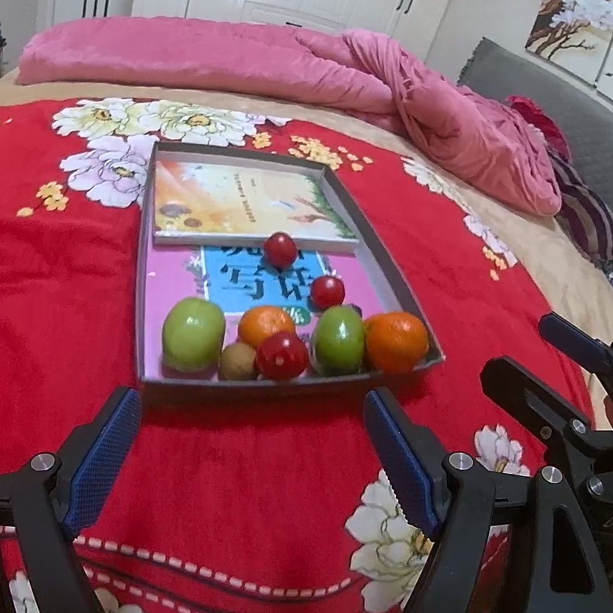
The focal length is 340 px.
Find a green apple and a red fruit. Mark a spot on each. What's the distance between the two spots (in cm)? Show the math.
Green apple: at (193, 336), depth ≈ 19.7 cm
Red fruit: at (282, 356), depth ≈ 19.2 cm
Offset in the image plane ≈ 5.3 cm
Depth offset = 19.7 − 19.2 = 0.5 cm
Straight-line distance = √(offset in the image plane² + depth offset²) = √(5.3² + 0.5²) = 5.3 cm
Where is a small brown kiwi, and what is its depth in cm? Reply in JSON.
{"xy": [236, 361], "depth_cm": 20.7}
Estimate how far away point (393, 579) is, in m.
0.16
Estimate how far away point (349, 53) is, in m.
0.87
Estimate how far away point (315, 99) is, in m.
0.70
